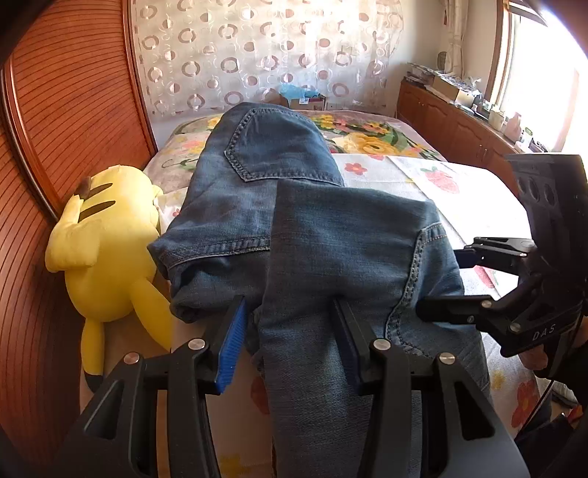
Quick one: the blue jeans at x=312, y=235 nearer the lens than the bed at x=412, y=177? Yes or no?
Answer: Yes.
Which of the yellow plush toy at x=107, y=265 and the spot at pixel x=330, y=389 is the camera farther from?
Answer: The yellow plush toy at x=107, y=265, it's more distant.
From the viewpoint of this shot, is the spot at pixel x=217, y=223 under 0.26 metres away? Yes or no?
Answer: Yes.
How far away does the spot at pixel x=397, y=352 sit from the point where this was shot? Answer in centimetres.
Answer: The spot at pixel x=397, y=352 sits about 6.8 centimetres away.
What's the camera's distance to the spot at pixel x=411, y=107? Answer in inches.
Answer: Approximately 62.0 inches.
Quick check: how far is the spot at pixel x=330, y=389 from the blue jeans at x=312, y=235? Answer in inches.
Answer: approx 3.1 inches
